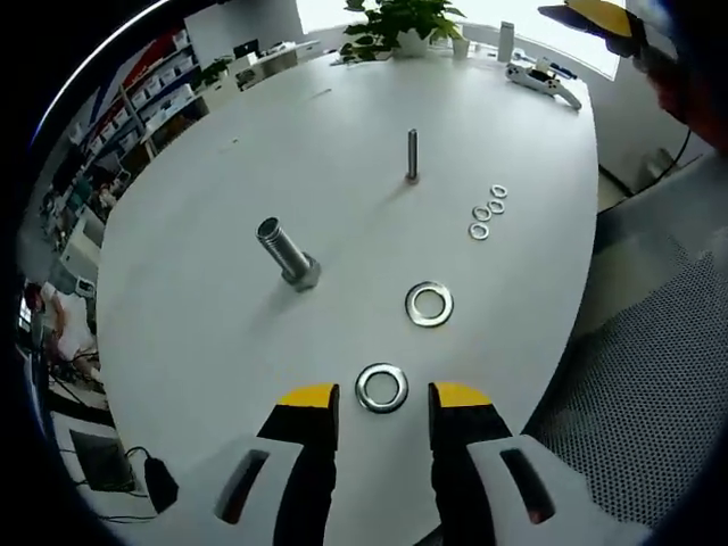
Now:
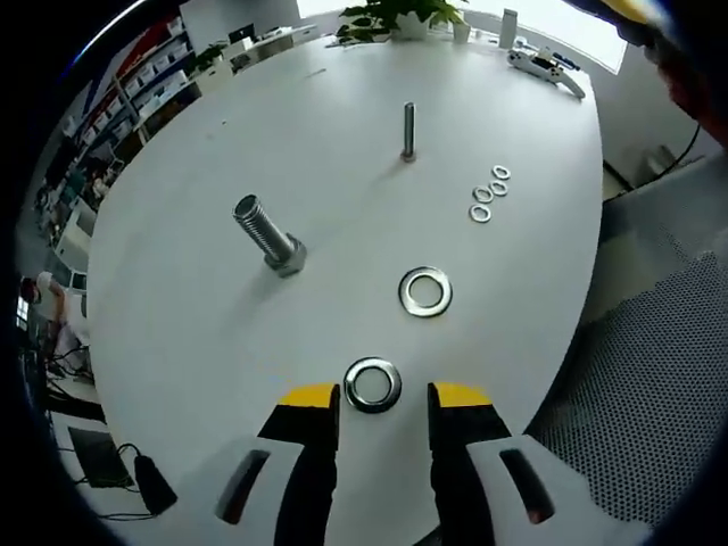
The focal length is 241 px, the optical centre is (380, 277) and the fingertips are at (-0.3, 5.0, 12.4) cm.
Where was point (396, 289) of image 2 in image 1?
[402, 302]
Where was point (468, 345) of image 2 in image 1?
[468, 352]
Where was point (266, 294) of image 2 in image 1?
[284, 306]
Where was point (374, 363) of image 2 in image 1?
[383, 368]
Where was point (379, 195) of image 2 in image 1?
[384, 215]
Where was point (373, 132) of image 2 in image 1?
[378, 154]
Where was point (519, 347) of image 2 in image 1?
[516, 353]
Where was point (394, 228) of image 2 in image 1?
[399, 246]
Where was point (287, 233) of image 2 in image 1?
[303, 252]
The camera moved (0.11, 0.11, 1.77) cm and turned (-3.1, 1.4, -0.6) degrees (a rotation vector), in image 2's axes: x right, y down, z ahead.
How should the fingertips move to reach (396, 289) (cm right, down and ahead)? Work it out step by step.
Same point in image 1: (402, 302)
Lens distortion: small
Corrected for the turn = (402, 302) rotated by (3.1, -1.4, 0.6) degrees = (396, 289)
Shift in x = 396 - 396 = 0 px, too small to triangulate
Depth: about 16.5 cm
Right of the camera = (x - centre x) * depth / focal length = (396 - 380) * 16.5 / 241 = 1.1 cm
Down from the camera = (y - centre y) * depth / focal length = (289 - 277) * 16.5 / 241 = 0.8 cm
Offset = (right, down, depth) - fingertips = (1.1, 0.8, 16.5) - (-0.3, 5.0, 12.4) = (1.4, -4.2, 4.1) cm
Is that point where the fingertips would close? no
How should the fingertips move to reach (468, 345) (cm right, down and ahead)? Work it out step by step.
Same point in image 1: (468, 352)
Lens distortion: small
Corrected for the turn = (468, 352) rotated by (3.1, -1.4, 0.6) degrees = (459, 338)
Shift in x = 459 - 468 = -9 px, too small to triangulate
Depth: about 14.6 cm
Right of the camera: about 5.7 cm
Down from the camera: about 4.4 cm
Offset = (right, down, depth) - fingertips = (5.7, 4.4, 14.6) - (-0.3, 5.0, 12.4) = (6.0, -0.6, 2.2) cm
Is that point where the fingertips would close? no
